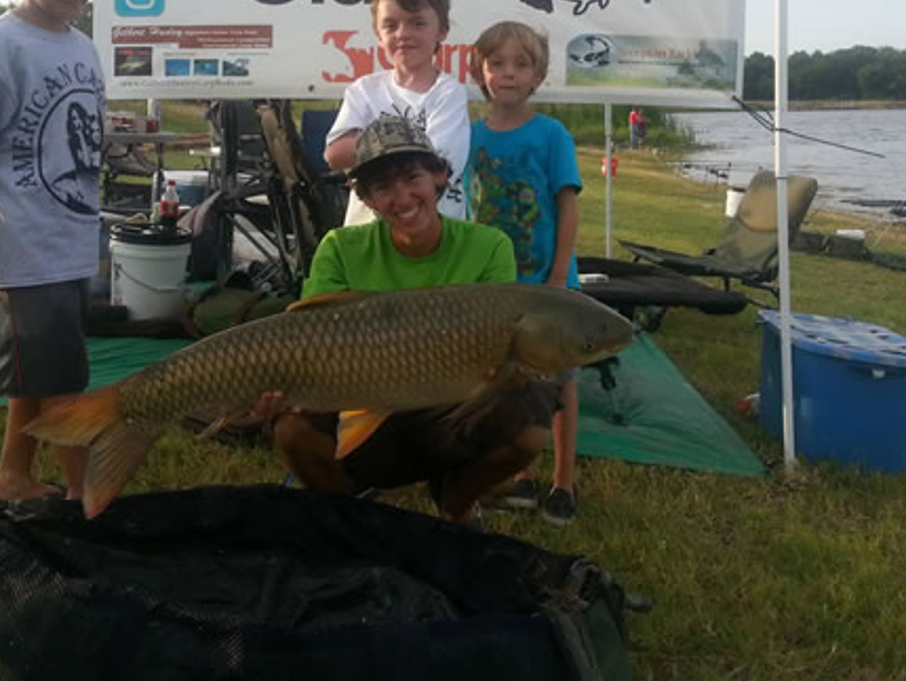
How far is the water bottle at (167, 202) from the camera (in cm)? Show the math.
Opposite edges: (168, 180), (167, 231)
Real size ≈ 33.9 cm
Apparent size = √((168 - 167)² + (231 - 180)²) = 51 px
Focal length ≈ 860 px
Distance from the camera = focal length × real size / apparent size = 860 × 33.9 / 51 = 571.6 cm
